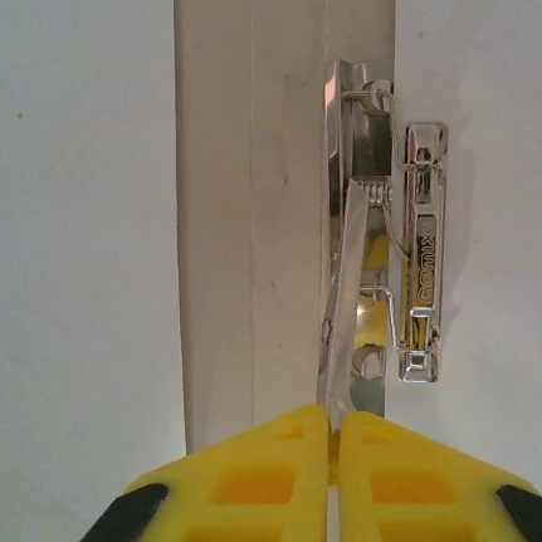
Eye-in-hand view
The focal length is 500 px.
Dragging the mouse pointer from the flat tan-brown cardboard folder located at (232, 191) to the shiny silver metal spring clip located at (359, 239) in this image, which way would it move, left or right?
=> right
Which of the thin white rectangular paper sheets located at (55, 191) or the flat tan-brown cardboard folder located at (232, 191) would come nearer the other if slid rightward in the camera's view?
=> the thin white rectangular paper sheets
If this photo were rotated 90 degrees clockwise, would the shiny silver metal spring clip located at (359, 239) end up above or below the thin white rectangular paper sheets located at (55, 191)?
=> below
